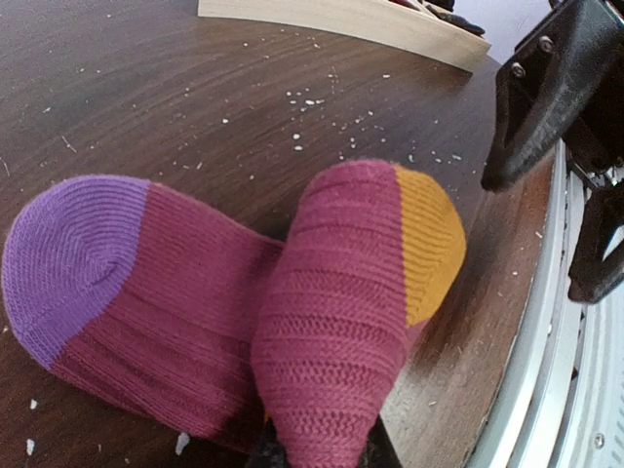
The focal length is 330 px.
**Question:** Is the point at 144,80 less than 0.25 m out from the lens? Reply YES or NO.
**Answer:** YES

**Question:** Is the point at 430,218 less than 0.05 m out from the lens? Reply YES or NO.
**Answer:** NO

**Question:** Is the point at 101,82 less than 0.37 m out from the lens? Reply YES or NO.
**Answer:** YES

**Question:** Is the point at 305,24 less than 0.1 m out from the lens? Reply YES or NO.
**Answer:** NO

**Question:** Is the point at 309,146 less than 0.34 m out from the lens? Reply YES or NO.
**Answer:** YES

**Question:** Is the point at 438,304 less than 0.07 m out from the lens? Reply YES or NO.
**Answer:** NO

